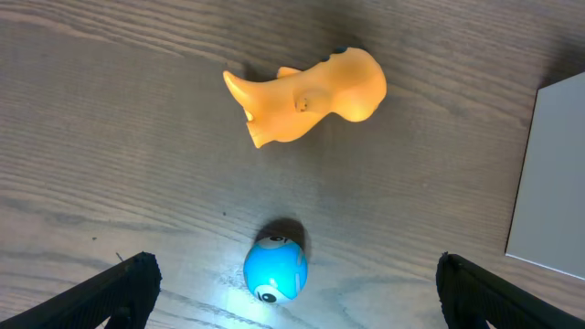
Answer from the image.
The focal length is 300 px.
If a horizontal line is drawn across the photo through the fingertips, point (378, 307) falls below it.
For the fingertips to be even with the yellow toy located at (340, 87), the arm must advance 195 millimetres.
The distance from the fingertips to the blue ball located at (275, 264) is 165 millimetres.
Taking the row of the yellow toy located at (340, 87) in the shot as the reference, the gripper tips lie below it.
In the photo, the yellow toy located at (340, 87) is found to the right of the gripper.
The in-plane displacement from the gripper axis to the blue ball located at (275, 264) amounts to 16 millimetres left and 115 millimetres down.
